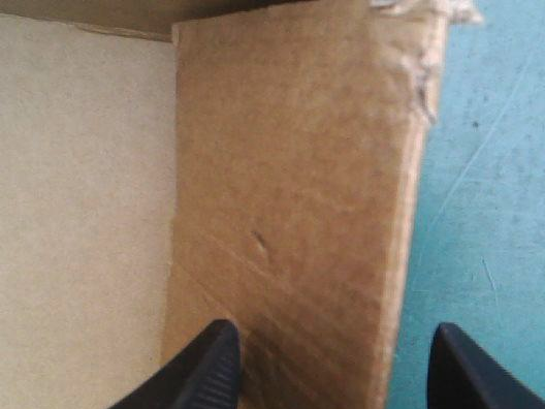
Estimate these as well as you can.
Operator: What translation, sideways and vertical only, points the jaws at the brown cut-board box near (x=306, y=98)? (in centimetres) A rough figure will do.
Robot: 1 to the left, then 6 up
